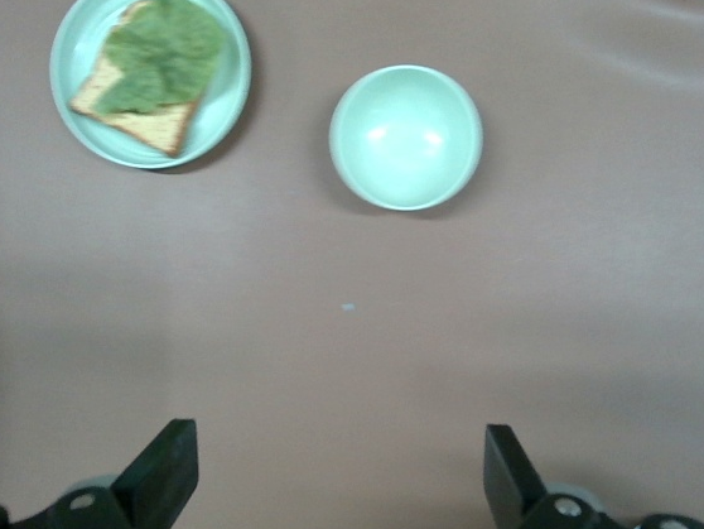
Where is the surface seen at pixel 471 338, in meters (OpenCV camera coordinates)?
(0.125, 0.078, 0.508)

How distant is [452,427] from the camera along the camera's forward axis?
20.15 inches

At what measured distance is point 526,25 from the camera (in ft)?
1.628

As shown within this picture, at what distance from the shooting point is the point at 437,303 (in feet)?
1.671

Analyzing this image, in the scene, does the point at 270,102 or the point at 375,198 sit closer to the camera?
the point at 375,198

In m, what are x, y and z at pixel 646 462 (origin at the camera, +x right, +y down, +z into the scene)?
(0.312, 0.210, 0.500)

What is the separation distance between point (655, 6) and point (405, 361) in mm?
450

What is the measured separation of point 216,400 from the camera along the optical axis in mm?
526

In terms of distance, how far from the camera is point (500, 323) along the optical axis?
506 millimetres

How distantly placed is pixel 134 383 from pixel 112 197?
0.653ft

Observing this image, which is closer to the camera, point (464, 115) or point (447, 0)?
point (464, 115)

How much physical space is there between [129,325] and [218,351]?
0.100 metres

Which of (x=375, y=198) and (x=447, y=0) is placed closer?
(x=375, y=198)

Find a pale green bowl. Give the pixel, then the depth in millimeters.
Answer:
[406, 138], 493 millimeters

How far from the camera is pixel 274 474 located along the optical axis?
1.721ft

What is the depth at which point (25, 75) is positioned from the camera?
1.734 feet

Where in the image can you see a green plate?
(223, 109)

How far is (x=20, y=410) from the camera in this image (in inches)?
21.23

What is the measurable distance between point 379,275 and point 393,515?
0.257 meters
